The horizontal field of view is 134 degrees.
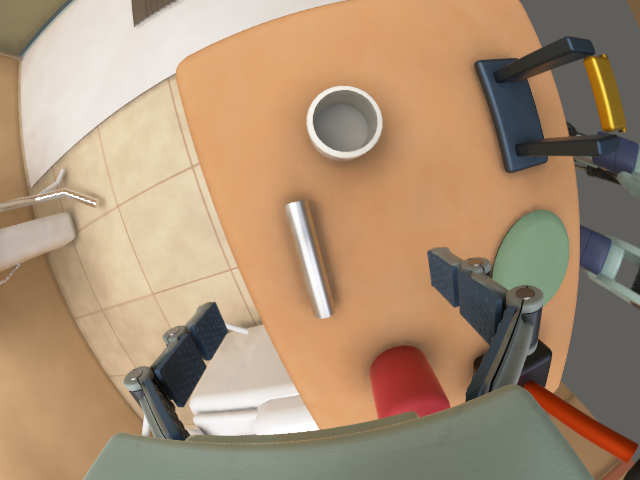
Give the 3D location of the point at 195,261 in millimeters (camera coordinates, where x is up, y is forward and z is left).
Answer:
(-92, 1082, 530)

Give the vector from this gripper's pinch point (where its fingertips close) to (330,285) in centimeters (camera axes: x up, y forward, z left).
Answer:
(-0.6, 7.4, -0.8)

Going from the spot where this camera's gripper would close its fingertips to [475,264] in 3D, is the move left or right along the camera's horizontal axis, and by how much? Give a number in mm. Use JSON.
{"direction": "right", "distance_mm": 74}

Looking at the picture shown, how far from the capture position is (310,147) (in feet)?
0.697

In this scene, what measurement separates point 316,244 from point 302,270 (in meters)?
0.024

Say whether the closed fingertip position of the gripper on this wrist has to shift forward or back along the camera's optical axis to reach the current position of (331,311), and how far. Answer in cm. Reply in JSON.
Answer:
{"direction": "forward", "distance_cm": 6.1}

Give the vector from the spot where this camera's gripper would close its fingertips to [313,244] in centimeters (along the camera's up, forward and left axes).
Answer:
(3.1, 4.7, 0.6)

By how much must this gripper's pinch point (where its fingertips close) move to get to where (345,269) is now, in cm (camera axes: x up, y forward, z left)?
(0.9, 7.0, -2.1)

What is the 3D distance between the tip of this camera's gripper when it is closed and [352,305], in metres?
0.087

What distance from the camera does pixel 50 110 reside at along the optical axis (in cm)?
87.3

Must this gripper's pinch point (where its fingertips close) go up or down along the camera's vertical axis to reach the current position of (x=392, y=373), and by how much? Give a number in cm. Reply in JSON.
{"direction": "down", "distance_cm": 8.4}

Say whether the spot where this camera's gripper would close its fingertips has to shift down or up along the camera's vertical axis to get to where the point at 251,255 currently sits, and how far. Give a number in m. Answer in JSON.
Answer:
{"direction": "up", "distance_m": 0.021}

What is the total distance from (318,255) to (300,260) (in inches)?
0.59

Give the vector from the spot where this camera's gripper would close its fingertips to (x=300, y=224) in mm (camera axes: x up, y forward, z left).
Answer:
(46, 41, 16)

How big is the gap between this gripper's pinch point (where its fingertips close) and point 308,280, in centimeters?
5.4

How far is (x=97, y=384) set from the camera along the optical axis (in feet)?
3.835

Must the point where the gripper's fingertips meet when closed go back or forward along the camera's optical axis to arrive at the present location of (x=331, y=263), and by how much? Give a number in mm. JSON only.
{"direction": "forward", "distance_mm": 69}

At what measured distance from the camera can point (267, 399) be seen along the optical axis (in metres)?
0.661

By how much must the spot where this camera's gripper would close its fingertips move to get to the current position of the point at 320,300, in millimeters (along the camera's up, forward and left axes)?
(-15, 56, 1)

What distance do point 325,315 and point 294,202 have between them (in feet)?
0.320
